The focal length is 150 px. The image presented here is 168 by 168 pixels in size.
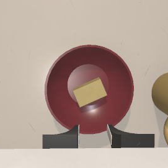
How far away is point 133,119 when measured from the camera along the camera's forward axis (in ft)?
0.847

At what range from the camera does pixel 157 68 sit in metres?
0.242

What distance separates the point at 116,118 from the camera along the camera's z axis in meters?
0.223

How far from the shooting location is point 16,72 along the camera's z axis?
0.233 meters

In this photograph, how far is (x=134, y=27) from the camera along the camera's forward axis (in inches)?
8.88
